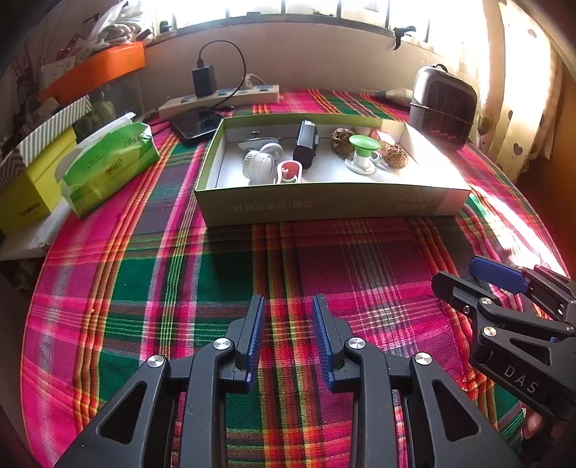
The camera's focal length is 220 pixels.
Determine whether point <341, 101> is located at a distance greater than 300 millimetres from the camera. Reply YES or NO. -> YES
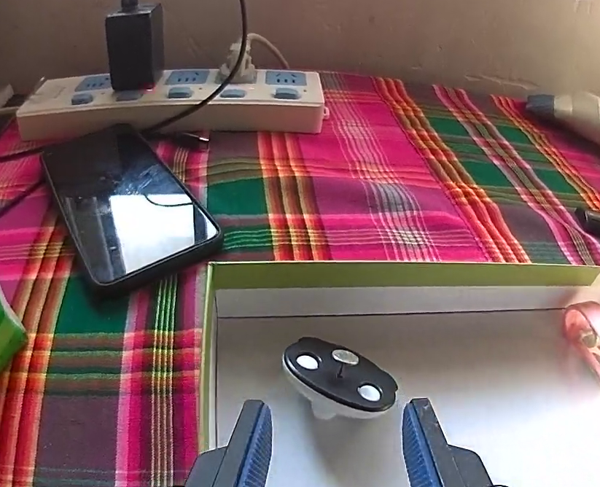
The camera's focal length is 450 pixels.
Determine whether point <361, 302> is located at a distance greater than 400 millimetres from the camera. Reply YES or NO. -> NO
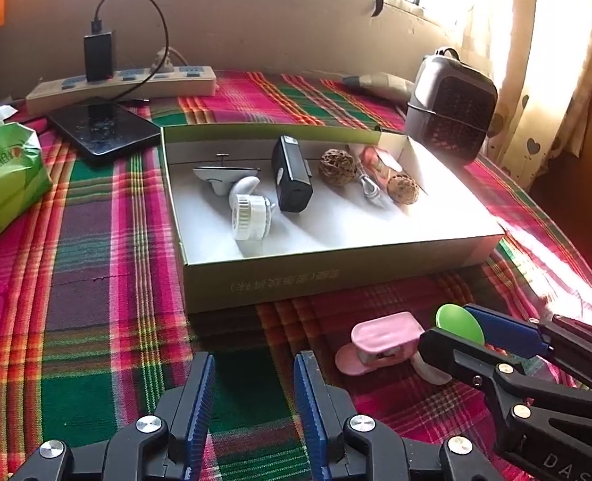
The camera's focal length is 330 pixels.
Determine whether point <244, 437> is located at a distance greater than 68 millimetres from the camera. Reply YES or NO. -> YES
